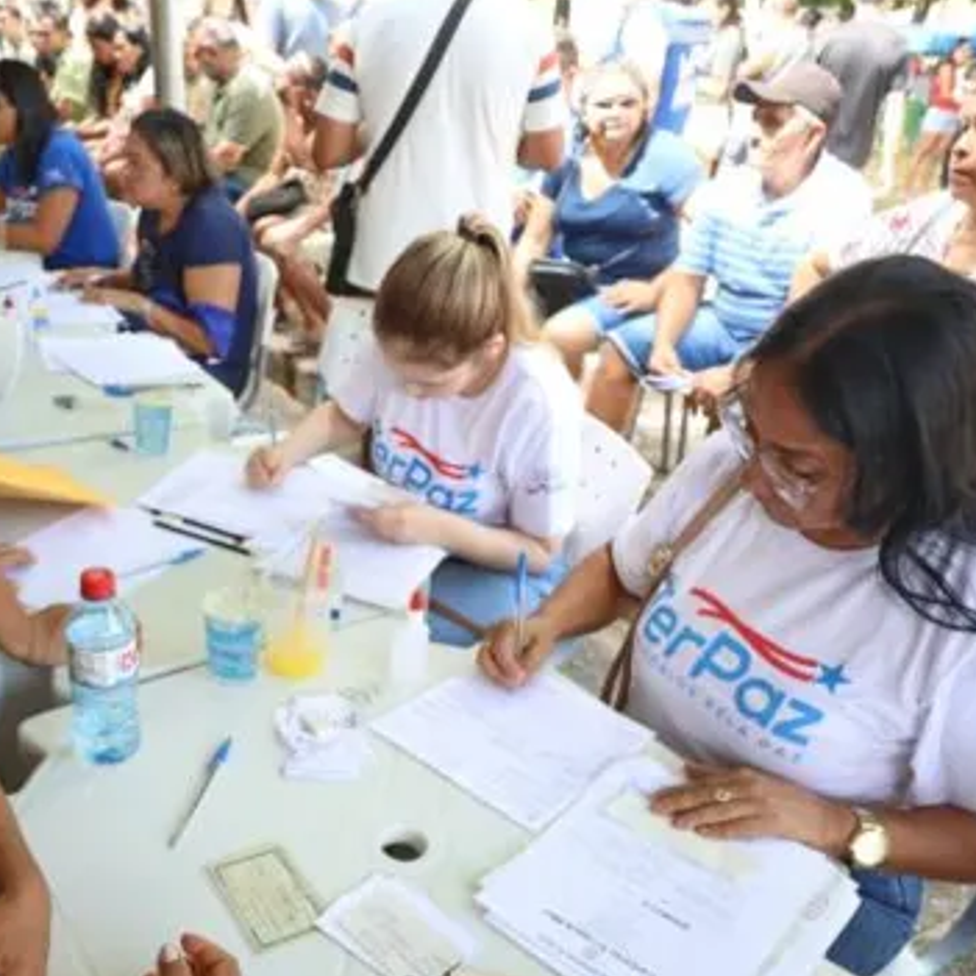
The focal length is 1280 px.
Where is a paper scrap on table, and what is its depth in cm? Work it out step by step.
Pixel: (515, 741)
Edge pixels: (373, 724), (640, 749)
Size in pixels = √((640 - 373)² + (749 - 724)²) = 268 px
Real size ≈ 26.8 cm
Depth = focal length · real size / size in pixels = 1280 · 26.8 / 268 = 128.0 cm
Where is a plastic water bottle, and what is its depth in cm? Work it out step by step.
Pixel: (101, 674)
Edge pixels: (98, 571), (107, 763)
Size in pixels = √((107 - 98)² + (763 - 571)²) = 192 px
Real size ≈ 18.3 cm
Depth = focal length · real size / size in pixels = 1280 · 18.3 / 192 = 122.0 cm
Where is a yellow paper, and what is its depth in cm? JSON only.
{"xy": [15, 476], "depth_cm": 165.8}
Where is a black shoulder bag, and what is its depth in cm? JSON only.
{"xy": [382, 154], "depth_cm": 263.2}
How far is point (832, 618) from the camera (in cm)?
121.9
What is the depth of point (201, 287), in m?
2.696
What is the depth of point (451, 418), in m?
1.849
